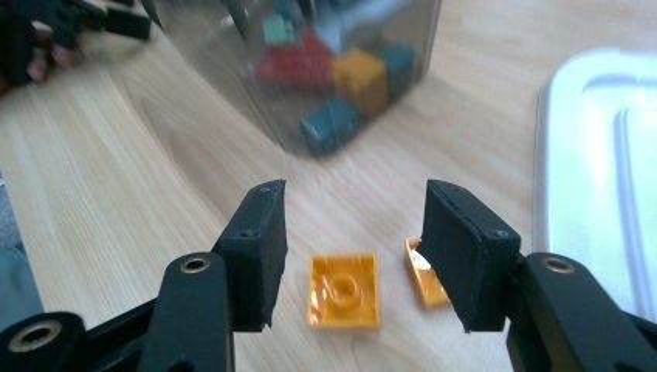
(1) Edge to edge, how wide is the glossy orange square brick in centimeters? Just the number.
Solution: 3.3
